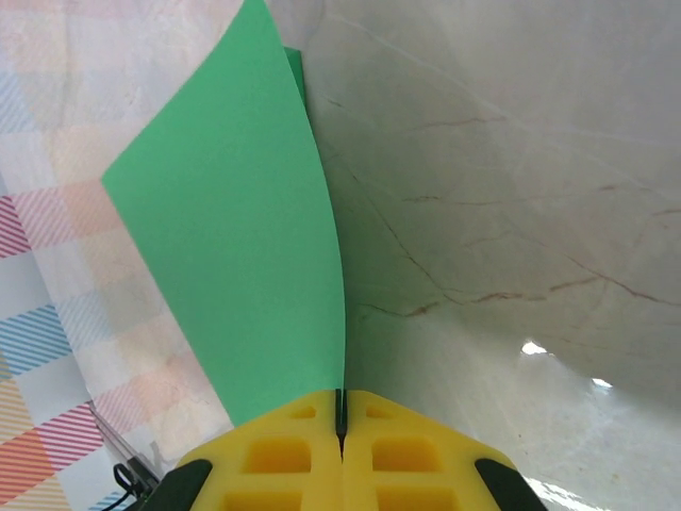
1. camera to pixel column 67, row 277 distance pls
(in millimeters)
463 millimeters
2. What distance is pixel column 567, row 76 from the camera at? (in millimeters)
74 millimeters
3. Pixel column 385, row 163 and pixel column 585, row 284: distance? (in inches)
2.1 inches
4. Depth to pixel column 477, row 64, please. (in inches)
3.3 inches
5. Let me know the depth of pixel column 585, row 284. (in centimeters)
8.3 centimeters
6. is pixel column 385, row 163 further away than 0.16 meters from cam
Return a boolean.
false
